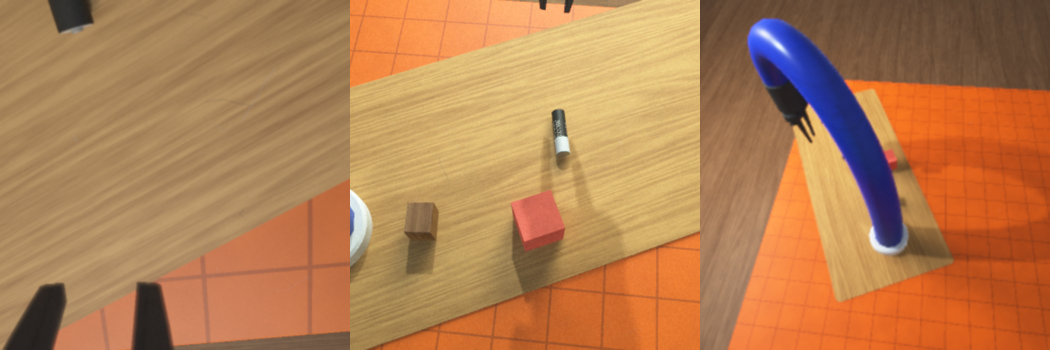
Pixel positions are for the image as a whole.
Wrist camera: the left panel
The estimated depth of the point at (328, 109) from the camera is 7.7 inches.
The distance from the camera to the point at (47, 200) is 7.9 inches.
The distance from the camera to the point at (91, 42) is 7.2 inches.
Relative to the camera, the point at (166, 254) sits at a depth of 8.3 inches.
The depth at the point at (263, 94) is 7.6 inches.
A straight line from the point at (263, 94) to the point at (166, 254) would be 3.3 inches long.
